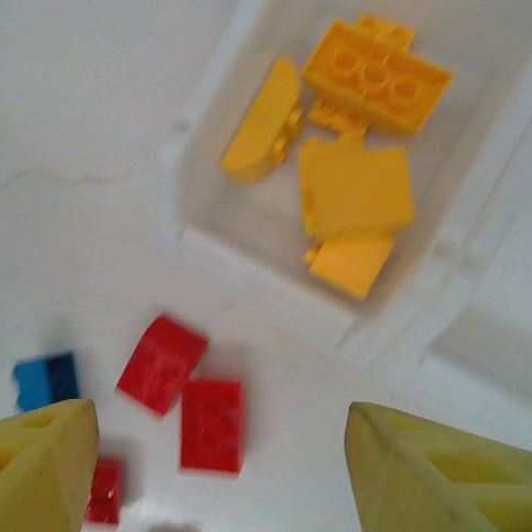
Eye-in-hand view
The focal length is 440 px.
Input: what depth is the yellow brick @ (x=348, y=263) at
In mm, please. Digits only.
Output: 204
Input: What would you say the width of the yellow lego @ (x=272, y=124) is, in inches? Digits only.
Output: 1.2
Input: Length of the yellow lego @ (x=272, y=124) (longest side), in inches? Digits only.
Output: 2.3
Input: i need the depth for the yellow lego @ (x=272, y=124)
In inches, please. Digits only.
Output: 8.5
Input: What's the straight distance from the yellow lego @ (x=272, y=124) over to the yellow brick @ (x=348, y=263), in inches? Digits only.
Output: 3.1
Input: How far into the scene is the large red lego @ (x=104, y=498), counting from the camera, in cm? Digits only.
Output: 23.6
